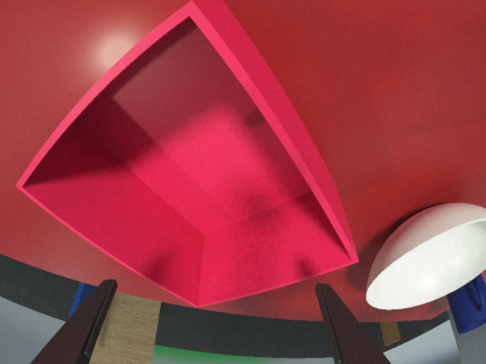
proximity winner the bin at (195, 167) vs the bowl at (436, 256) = the bin
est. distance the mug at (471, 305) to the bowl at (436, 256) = 17.5 cm
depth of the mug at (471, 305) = 32.0 cm
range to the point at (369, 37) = 14.6 cm
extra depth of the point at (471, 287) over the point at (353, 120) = 14.9 cm
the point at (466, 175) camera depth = 21.7 cm
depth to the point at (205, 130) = 19.3 cm
